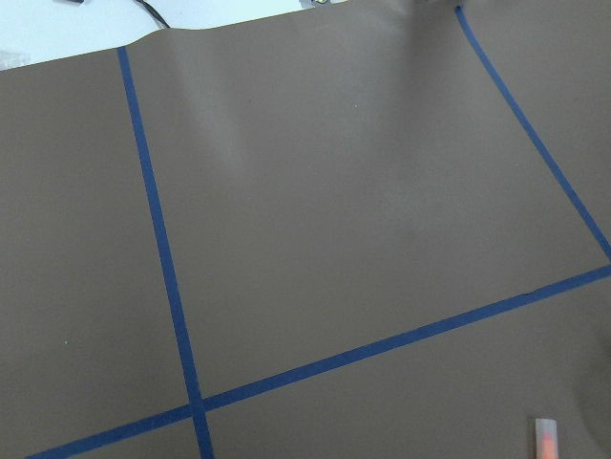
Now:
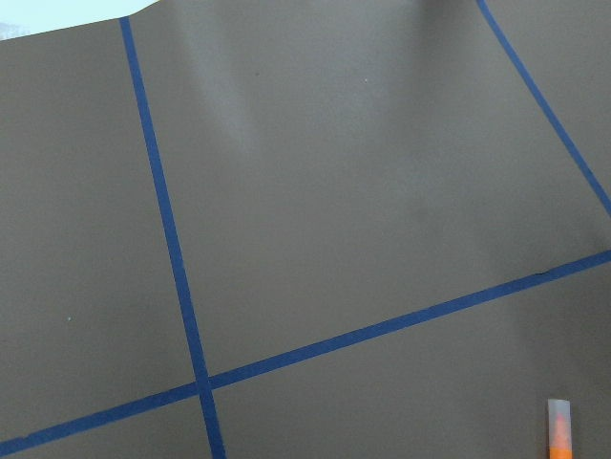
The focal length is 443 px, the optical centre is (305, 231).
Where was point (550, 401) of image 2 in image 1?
[537, 420]
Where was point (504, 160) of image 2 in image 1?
[490, 182]
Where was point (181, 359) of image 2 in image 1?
[175, 381]
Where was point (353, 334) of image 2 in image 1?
[344, 355]
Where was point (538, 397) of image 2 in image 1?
[526, 416]
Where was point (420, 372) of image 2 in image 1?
[409, 392]
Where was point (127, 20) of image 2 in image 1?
[124, 50]
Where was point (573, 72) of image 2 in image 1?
[556, 96]
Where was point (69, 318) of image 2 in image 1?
[65, 342]
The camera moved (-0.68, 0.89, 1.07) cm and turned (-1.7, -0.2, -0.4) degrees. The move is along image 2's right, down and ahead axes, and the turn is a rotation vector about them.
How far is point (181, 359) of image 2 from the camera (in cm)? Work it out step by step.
Match in image 1: (175, 381)
Lens distortion: small
Without the rotation = (175, 381) rotated by (1.7, 0.2, 0.4) degrees = (177, 365)
Shift in y = 365 − 359 = 6 px, too small to triangulate
Depth ≈ 35.4 cm
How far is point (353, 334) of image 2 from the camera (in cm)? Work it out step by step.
Match in image 1: (344, 355)
Lens distortion: small
Without the rotation = (344, 355) rotated by (1.7, 0.2, 0.4) degrees = (344, 341)
Shift in x = 344 − 353 = -9 px, too small to triangulate
Depth ≈ 36.8 cm
